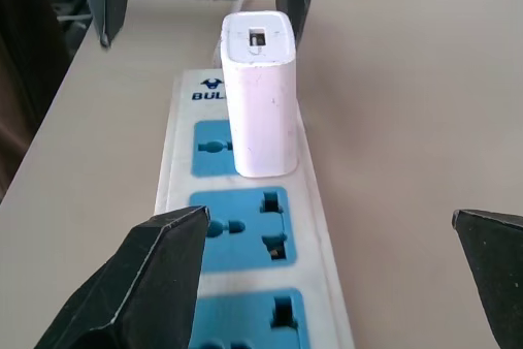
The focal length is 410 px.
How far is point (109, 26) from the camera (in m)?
0.164
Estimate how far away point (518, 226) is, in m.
0.078
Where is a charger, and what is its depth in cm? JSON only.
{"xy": [259, 89], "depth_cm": 12.4}
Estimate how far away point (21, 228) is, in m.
0.171
